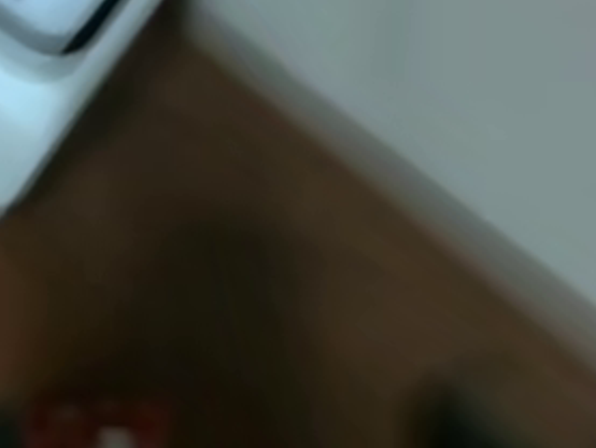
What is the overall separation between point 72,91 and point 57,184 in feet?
0.221

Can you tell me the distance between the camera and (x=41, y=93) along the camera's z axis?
7.26 inches

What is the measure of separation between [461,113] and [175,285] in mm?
140

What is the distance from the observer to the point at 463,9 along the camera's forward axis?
0.266 meters

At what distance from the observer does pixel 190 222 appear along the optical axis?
0.274 metres

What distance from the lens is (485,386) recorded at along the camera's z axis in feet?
1.076

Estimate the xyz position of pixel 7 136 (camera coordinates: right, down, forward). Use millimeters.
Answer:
(-80, -24, 182)

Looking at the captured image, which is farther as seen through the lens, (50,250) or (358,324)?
(358,324)

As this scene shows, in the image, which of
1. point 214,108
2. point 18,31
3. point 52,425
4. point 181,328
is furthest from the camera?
point 214,108

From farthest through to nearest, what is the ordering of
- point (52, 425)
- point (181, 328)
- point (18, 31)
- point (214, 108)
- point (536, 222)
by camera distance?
point (536, 222)
point (214, 108)
point (181, 328)
point (52, 425)
point (18, 31)

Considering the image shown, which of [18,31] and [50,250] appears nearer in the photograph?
[18,31]

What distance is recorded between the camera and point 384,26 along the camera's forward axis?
28.4cm

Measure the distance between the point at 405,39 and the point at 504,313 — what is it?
0.477 feet

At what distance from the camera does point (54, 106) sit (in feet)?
0.609

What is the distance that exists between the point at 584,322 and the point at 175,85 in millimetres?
239

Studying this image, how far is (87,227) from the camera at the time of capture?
0.248 m

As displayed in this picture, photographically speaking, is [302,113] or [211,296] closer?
[211,296]

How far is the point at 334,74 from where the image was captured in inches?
12.25

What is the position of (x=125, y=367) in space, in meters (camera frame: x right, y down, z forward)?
(-0.060, 0.049, 0.238)

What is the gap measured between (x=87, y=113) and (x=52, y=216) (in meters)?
0.047

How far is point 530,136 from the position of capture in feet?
0.985

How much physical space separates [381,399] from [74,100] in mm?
177

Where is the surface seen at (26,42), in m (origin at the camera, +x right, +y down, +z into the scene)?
(-0.076, -0.051, 0.185)
